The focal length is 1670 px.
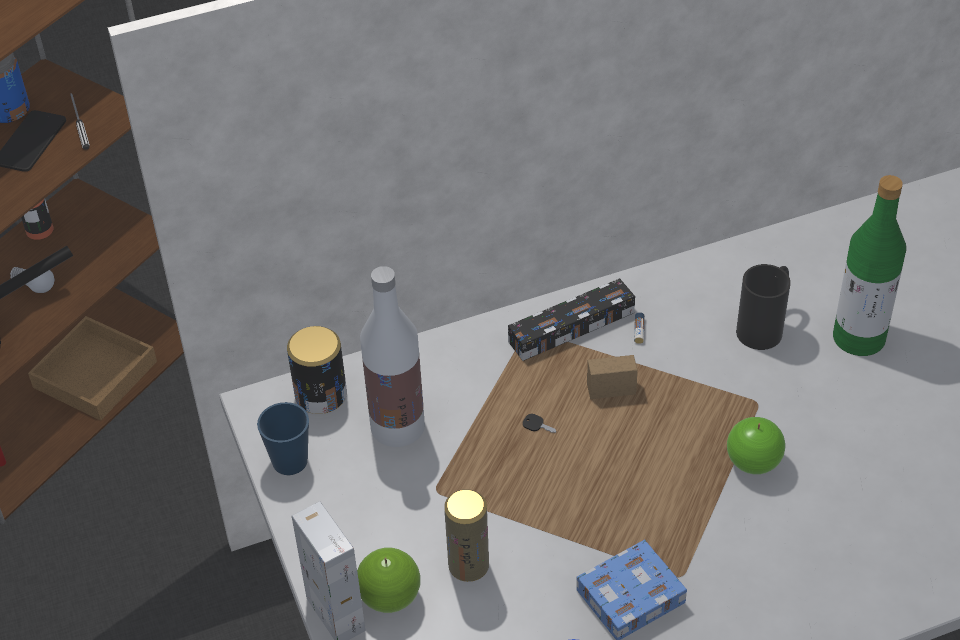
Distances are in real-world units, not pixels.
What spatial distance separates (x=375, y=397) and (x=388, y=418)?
4.0 cm

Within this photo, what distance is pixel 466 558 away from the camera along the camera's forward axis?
2114 millimetres

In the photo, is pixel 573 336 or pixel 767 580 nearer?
pixel 767 580

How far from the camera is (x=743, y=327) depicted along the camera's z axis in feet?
7.879

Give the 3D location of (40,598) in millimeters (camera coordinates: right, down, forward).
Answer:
(-793, 503, 3022)

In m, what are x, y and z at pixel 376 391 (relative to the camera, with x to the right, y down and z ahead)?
(-0.138, 0.095, 2.233)

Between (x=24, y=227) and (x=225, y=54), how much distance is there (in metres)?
1.062

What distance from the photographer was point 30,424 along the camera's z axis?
3.294 m

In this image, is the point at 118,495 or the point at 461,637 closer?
the point at 461,637

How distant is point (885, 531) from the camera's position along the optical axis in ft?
7.195

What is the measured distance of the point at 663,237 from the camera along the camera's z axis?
2.925 m

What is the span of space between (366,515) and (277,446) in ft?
0.492

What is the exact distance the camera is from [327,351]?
90.04 inches

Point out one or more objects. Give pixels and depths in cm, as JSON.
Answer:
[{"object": "mug", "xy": [763, 306], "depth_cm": 234.9}, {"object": "can", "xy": [467, 535], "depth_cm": 207.8}]

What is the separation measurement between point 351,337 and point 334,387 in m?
0.483

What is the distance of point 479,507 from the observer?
2.071 meters

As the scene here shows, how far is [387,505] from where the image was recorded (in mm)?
2243

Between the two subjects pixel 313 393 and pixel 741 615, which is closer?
pixel 741 615
